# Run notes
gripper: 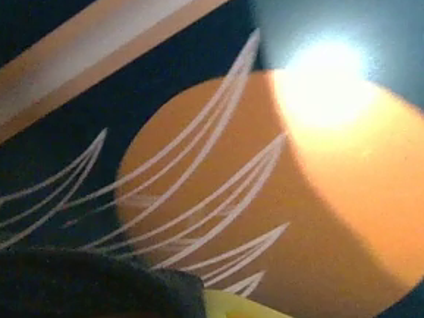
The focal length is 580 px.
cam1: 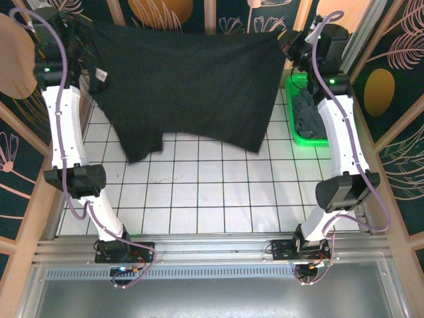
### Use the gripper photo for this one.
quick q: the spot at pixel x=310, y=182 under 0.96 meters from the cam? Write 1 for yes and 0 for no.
1

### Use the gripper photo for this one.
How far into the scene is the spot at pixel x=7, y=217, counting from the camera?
0.428 meters

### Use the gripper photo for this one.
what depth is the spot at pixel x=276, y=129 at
0.366 meters

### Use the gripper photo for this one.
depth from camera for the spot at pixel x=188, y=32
0.334 meters

